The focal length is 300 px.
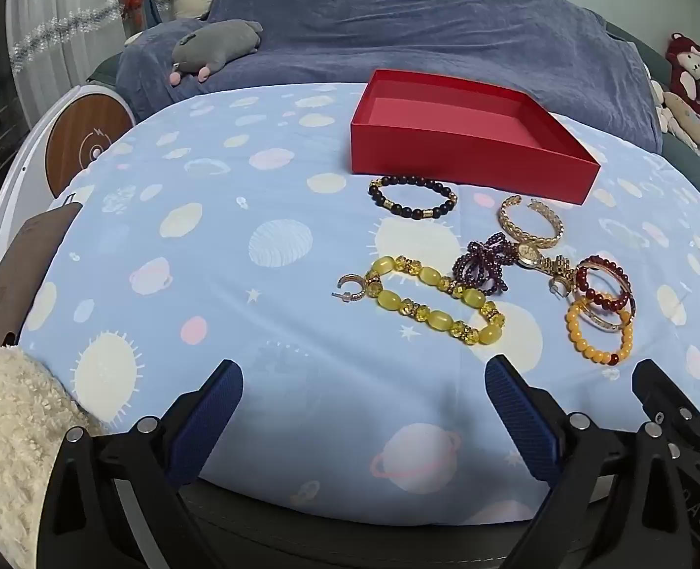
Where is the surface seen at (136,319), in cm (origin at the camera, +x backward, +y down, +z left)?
(-16.9, 2.5, 14.5)

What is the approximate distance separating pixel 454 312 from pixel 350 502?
118 mm

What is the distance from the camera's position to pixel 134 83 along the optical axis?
75.6 centimetres

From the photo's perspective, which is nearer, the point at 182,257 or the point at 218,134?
the point at 182,257

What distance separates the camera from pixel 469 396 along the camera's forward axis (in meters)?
0.137

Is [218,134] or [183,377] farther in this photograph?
[218,134]

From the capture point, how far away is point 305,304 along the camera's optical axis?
0.576ft

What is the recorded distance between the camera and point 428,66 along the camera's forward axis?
2.490ft

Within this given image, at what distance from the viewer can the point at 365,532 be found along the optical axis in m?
0.102

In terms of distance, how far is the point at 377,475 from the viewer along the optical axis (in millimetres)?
116

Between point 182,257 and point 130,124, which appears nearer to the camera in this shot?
point 182,257

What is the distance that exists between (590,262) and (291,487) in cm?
25.4

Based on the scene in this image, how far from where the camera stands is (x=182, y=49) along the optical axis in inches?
29.00

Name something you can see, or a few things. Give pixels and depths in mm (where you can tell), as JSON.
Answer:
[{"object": "yellow bead bracelet", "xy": [434, 301]}, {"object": "red box", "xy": [465, 145], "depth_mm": 219}, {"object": "bench", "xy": [174, 266], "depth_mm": 197}, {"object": "gold watch", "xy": [533, 253], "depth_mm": 192}, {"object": "small hoop earring", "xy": [350, 288]}, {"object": "black bead bracelet", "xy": [412, 197]}]

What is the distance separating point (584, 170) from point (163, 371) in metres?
0.365

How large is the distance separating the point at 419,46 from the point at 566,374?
49.51 inches

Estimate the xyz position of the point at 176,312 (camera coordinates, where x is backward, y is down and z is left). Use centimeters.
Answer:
(-17.3, 1.9, 11.2)

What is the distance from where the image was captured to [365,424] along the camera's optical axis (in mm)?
132
